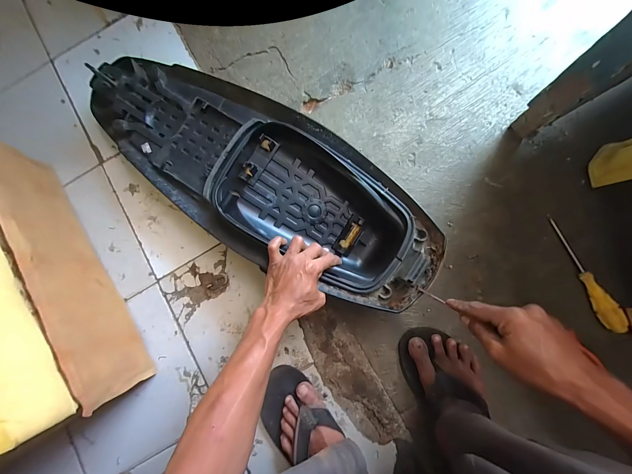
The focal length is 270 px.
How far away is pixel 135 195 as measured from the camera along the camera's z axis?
1.918ft

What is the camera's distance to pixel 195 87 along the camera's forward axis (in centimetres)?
53.2

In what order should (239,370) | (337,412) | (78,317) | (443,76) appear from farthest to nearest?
(443,76) > (337,412) > (78,317) > (239,370)

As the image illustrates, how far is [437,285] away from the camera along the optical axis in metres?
0.528

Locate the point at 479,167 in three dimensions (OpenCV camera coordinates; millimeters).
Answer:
(320, -137, 535)

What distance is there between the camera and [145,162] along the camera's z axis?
0.527 meters

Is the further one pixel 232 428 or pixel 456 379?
pixel 456 379

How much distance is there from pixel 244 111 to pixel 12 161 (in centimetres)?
42.4

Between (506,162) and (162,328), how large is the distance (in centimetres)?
75.4

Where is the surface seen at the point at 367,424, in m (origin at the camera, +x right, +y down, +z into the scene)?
(0.095, 0.348, 0.507)

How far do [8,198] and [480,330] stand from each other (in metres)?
0.736

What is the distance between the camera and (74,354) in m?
0.395

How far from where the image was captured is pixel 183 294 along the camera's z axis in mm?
550

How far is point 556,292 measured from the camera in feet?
1.625

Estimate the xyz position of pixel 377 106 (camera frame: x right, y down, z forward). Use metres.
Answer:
(0.128, -0.273, 0.568)

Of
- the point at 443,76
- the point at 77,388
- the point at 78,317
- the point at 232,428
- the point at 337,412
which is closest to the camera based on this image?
the point at 232,428

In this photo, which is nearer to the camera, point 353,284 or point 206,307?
point 353,284

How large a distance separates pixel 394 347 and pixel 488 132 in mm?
458

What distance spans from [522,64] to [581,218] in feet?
1.054

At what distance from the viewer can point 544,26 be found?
0.545 meters

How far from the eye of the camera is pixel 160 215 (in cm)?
57.6

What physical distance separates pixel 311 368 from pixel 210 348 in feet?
0.665

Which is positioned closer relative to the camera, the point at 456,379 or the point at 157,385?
the point at 456,379
